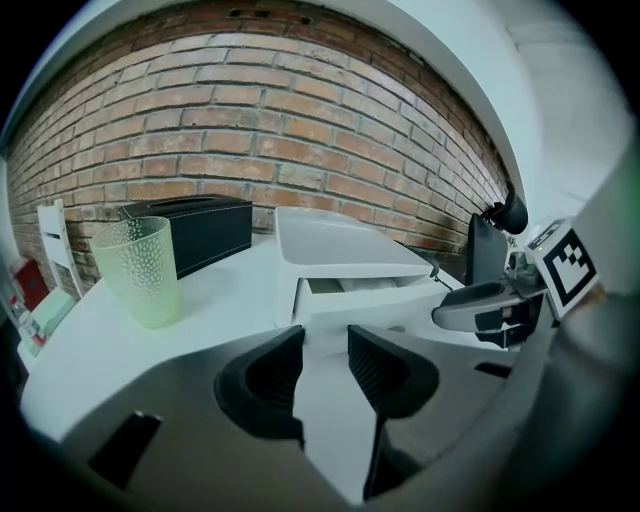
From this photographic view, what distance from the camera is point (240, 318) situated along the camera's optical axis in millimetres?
145

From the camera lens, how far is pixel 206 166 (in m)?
0.27

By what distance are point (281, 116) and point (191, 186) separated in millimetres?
265

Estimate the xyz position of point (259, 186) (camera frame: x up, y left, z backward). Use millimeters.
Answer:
(159, 149, -324)

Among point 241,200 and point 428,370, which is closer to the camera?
point 428,370

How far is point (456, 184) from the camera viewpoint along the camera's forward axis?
1.606 ft

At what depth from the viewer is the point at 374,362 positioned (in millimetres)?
70

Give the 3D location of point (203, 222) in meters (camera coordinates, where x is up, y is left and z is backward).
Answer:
(0.044, 0.166, -0.176)

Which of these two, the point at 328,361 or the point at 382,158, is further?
the point at 382,158

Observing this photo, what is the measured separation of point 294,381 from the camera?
0.263 ft

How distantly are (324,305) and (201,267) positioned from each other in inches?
8.32

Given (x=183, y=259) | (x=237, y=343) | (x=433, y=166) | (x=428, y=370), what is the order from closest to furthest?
1. (x=428, y=370)
2. (x=237, y=343)
3. (x=183, y=259)
4. (x=433, y=166)

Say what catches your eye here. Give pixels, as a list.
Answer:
- green cup [140, 270]

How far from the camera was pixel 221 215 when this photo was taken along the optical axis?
0.20 metres

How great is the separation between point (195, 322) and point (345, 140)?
45.4 centimetres

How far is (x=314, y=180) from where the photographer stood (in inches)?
13.94

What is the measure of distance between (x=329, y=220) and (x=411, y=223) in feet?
1.30

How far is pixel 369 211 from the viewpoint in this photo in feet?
1.43
